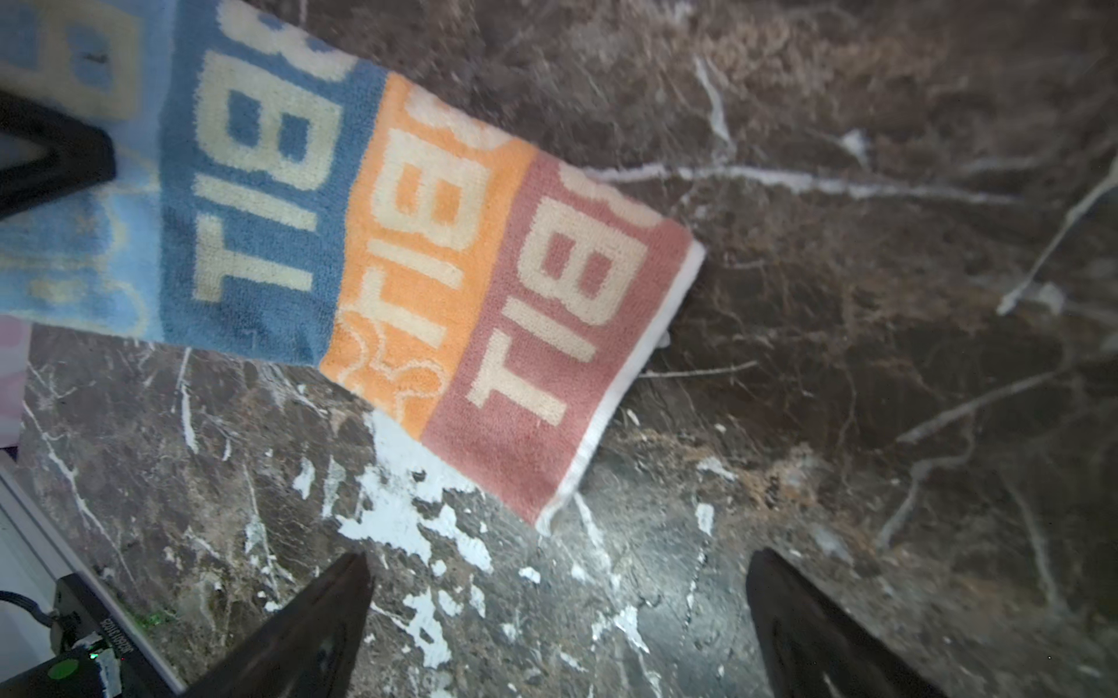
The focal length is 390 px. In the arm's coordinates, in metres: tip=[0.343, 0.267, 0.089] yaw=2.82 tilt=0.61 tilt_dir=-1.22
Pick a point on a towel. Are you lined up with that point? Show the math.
Towel: at (316, 221)
Going straight down, the gripper lands at: (625, 475)
Gap right in the picture ≈ -0.111 m
Gap up in the picture ≈ 0.099 m
Picture right, in the arm's axes = (cos(yaw), sin(yaw)) = (cos(2.82), sin(2.82)) = (-0.949, 0.316)
Picture up, in the arm's axes = (-sin(yaw), cos(yaw)) = (-0.316, -0.949)
Move = gap right * picture right + gap up * picture up = -0.111 * (-0.949, 0.316) + 0.099 * (-0.316, -0.949) = (0.074, -0.129) m
Goal = tip + move = (0.343, 0.267) + (0.074, -0.129) = (0.417, 0.138) m
Length of the move = sqrt(0.074^2 + (-0.129)^2) = 0.149 m
Lined up (within 0.02 m)? 0.149 >= 0.02, so no
